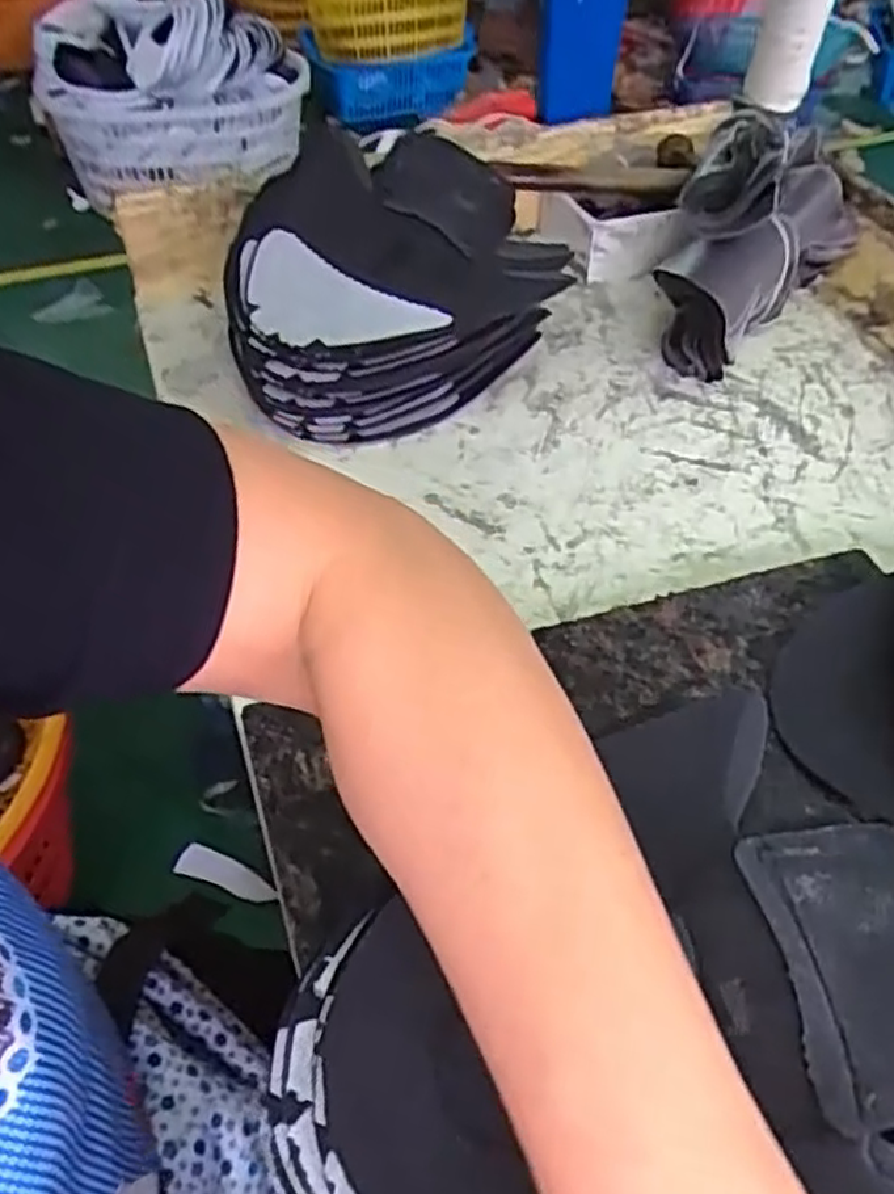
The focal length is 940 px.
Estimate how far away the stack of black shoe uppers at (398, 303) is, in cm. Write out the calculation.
Endpoints: (223, 278), (575, 278)
Physical size ≈ 24.8 cm
Apparent size = 575 − 223 = 352 px
Distance from the camera = focal length × physical size ÷ apparent size = 940 × 24.8 ÷ 352 = 66.2 cm
